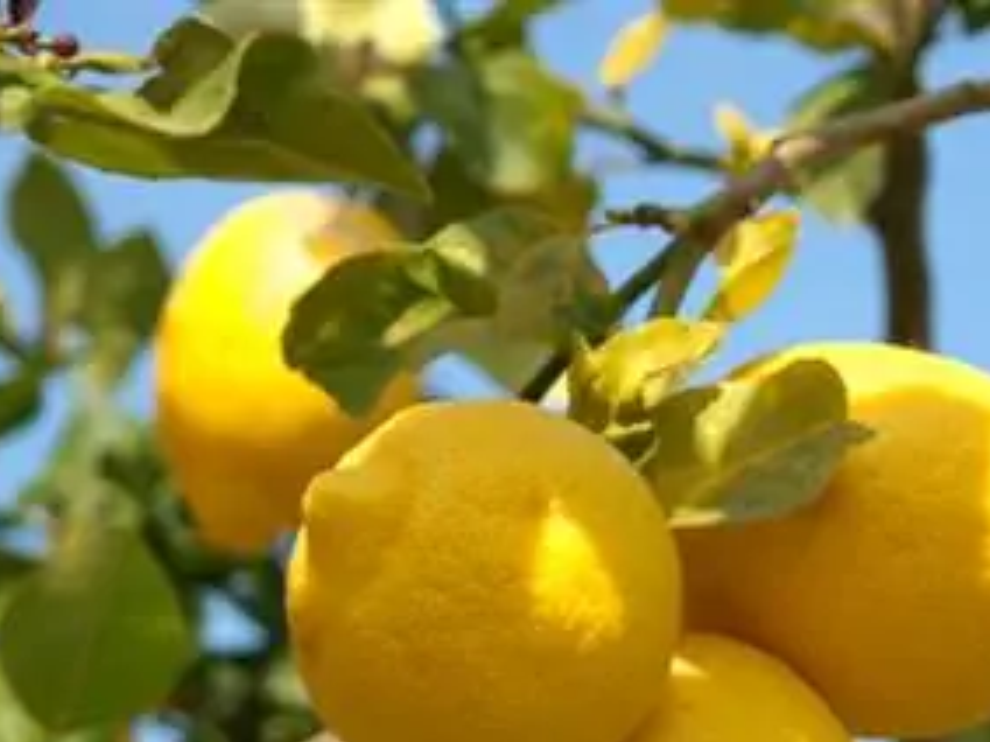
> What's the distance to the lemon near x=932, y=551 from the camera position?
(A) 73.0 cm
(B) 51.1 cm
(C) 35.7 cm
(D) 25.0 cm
(A)
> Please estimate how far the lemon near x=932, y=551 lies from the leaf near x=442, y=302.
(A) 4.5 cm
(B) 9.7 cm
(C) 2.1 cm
(B)
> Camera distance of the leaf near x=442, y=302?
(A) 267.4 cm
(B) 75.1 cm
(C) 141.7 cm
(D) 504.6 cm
(B)
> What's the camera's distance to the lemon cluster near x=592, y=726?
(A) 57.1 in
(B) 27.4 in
(B)
